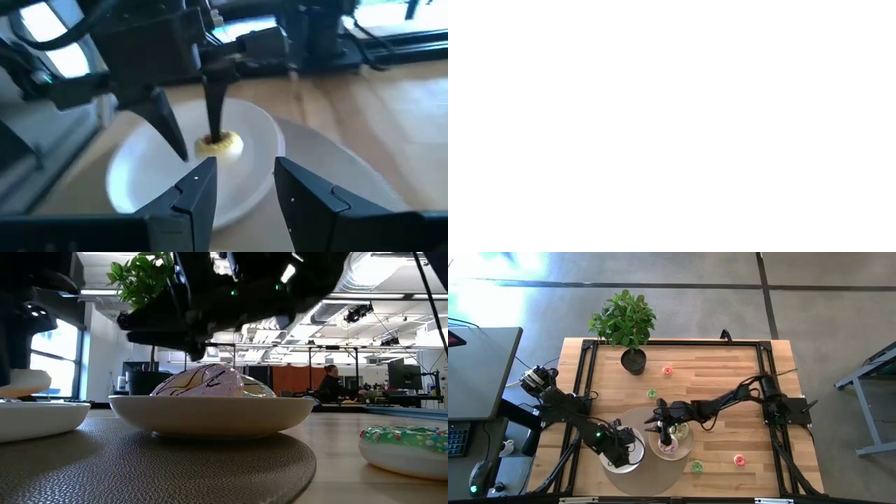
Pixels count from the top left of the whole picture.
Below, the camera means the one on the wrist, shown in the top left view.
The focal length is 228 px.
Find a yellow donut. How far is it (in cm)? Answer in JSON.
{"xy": [228, 144], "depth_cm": 21.4}
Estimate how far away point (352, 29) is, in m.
0.43
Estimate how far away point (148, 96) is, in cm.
18.4
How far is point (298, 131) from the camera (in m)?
0.28
